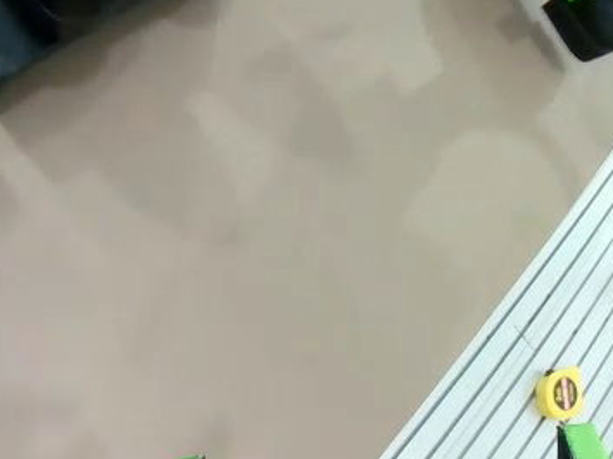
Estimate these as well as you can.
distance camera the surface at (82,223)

411 mm

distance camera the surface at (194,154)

453 mm

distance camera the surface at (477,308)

509 mm

